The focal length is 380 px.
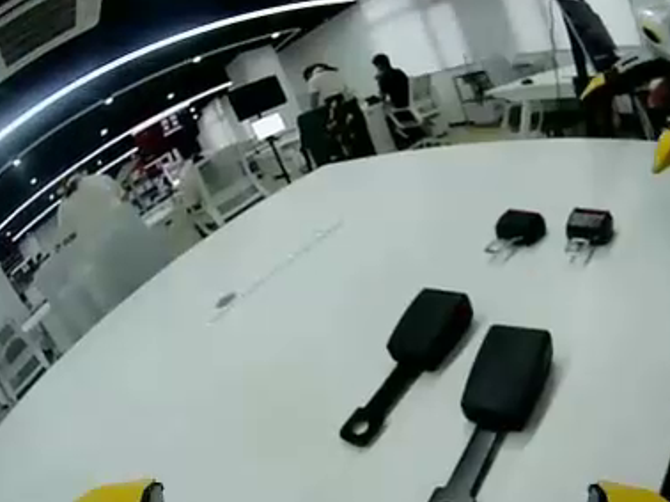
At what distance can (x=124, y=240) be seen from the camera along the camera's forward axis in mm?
1394

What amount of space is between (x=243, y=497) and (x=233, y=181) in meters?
3.18

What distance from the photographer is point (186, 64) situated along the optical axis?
5.63 metres

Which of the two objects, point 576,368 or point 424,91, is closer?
point 576,368

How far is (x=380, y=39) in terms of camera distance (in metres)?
5.00

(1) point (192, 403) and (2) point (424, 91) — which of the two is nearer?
(1) point (192, 403)

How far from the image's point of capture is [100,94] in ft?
15.43

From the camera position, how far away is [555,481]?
6.32 inches

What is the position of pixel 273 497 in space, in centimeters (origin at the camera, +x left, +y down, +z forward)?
(5.1, 18.3, 23.7)

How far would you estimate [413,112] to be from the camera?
3790mm

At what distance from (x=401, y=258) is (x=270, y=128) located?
156.72 inches

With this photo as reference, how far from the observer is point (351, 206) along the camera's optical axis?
754mm

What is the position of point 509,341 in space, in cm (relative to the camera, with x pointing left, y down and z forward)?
(-12.4, 6.2, 24.0)

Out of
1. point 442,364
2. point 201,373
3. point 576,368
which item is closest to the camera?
point 576,368

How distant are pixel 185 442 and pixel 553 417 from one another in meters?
0.34

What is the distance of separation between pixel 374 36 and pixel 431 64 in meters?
1.17

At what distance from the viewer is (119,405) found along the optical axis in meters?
0.46

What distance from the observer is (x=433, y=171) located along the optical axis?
0.77 meters

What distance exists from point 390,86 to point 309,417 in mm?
4146

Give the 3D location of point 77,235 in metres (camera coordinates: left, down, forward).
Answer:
(1.123, -0.109, 1.353)

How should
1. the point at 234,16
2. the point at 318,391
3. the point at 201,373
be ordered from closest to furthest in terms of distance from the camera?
the point at 318,391
the point at 201,373
the point at 234,16

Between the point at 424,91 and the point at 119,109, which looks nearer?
the point at 424,91
